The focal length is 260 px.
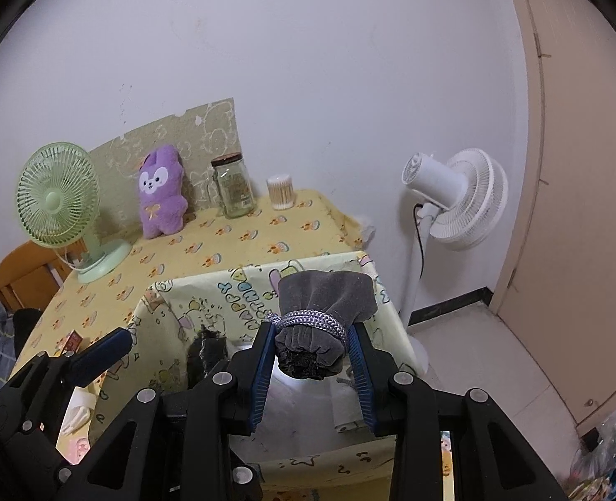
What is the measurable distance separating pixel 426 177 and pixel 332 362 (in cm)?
55.4

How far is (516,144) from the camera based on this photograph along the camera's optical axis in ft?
2.287

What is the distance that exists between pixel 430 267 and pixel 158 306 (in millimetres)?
958

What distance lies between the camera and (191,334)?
8.86 inches

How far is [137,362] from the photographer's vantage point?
0.499 feet

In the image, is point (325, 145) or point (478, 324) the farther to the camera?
point (478, 324)

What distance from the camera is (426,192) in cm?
57.1

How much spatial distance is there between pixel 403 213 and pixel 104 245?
2.923 feet

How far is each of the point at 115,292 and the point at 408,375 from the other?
19.61 inches

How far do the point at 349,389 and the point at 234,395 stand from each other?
133mm

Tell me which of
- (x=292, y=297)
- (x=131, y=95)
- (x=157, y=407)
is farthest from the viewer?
(x=131, y=95)

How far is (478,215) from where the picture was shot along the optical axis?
1.574 ft

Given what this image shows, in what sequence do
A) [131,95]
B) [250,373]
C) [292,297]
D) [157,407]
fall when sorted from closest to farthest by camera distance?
[157,407]
[250,373]
[292,297]
[131,95]

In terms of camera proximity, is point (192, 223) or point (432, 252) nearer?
point (192, 223)

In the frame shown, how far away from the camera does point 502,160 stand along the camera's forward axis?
0.725 m

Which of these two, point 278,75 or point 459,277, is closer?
point 278,75

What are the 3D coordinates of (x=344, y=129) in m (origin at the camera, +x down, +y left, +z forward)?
(-0.323, -0.094, 0.624)

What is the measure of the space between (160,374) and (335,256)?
0.597 feet

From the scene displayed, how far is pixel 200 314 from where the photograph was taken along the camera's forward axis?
0.213 meters

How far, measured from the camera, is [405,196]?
753 mm

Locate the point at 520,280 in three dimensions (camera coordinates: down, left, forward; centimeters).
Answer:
(12.1, -97.4, 86.9)

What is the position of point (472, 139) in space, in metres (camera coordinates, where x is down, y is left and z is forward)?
(-0.386, -0.552, 0.679)

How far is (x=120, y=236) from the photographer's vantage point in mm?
592
